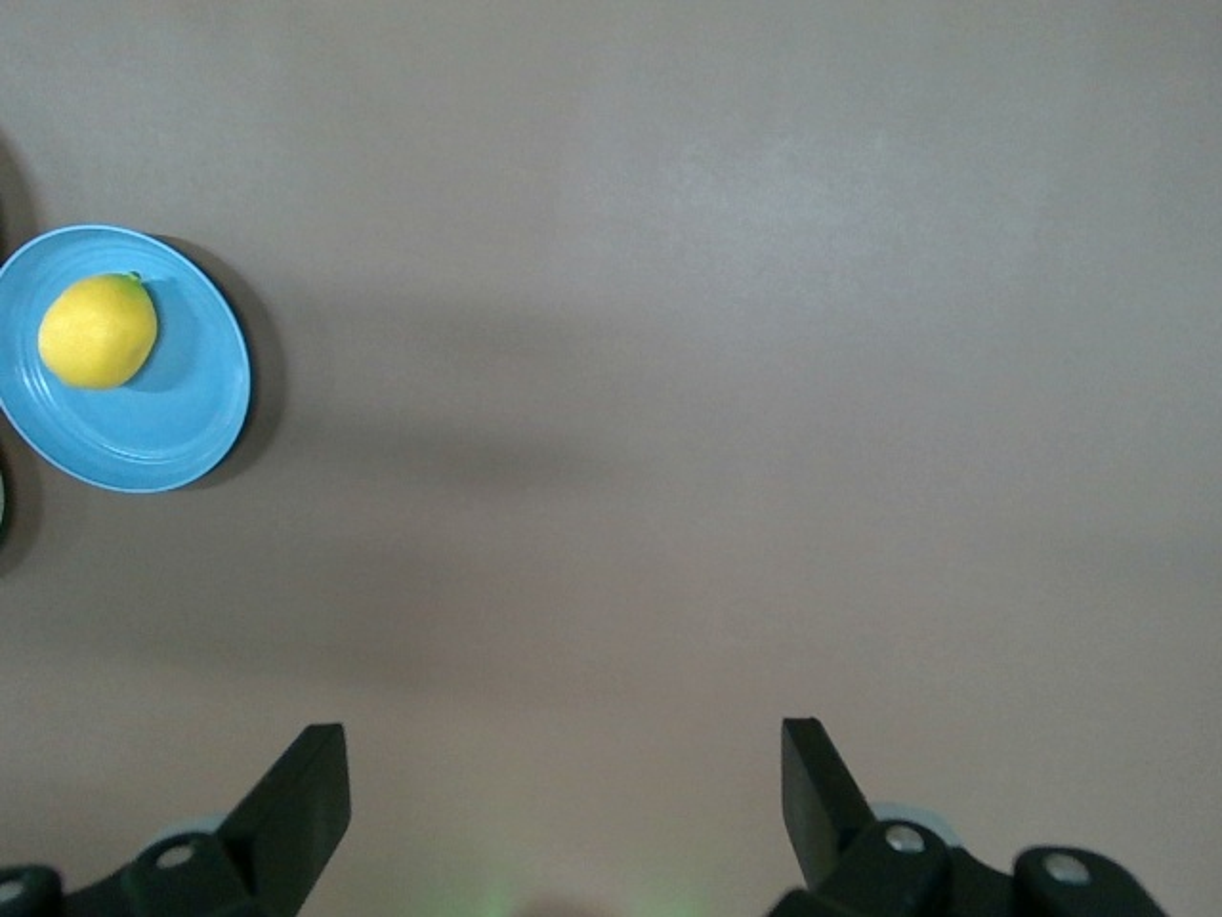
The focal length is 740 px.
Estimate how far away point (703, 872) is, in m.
0.66
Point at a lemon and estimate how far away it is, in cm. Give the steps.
Pixel: (100, 329)
Endpoints: (98, 276), (98, 388)
Span in pixels = 388 - 276 = 112 px
Actual span ≈ 7.8 cm
Distance = focal length × actual span / span in pixels = 740 × 7.8 / 112 = 51.5 cm
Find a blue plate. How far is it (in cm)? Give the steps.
Pixel: (149, 434)
Endpoints: (125, 230), (125, 491)
Span in pixels = 491 - 230 = 261 px
Actual span ≈ 19.6 cm
Distance = focal length × actual span / span in pixels = 740 × 19.6 / 261 = 55.6 cm
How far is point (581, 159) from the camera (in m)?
0.52
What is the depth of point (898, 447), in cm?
55.9
